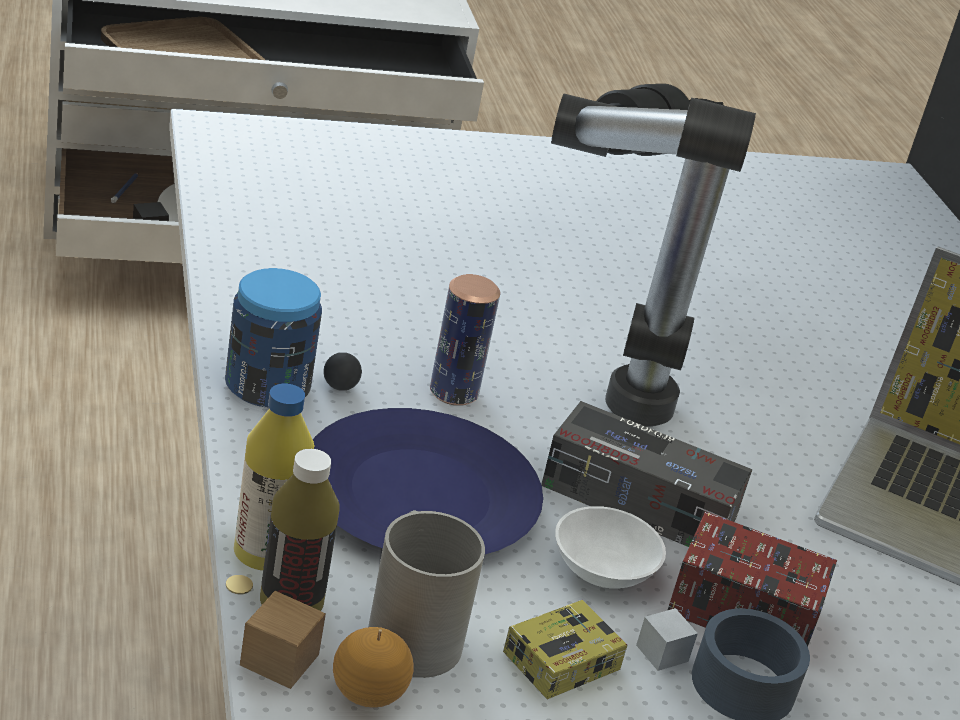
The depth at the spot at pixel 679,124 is 1.61 m.
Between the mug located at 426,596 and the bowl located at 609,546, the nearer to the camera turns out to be the mug.
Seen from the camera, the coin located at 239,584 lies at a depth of 1.45 m.
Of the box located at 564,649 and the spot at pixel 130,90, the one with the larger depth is the spot at pixel 130,90.
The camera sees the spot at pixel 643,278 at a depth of 2.04 m.
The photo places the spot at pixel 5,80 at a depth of 3.56 m.
